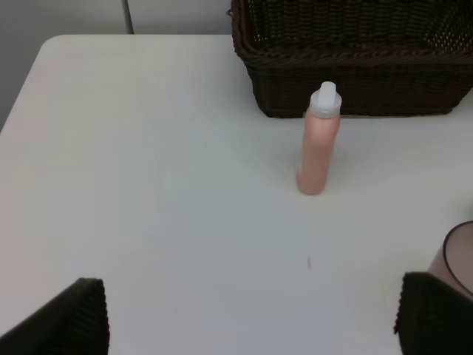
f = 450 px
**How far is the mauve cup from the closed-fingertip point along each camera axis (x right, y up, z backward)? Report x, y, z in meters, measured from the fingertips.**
(0.149, -0.018, -0.197)

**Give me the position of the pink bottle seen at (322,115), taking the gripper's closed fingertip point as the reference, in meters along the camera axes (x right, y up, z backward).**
(0.068, 0.087, -0.269)

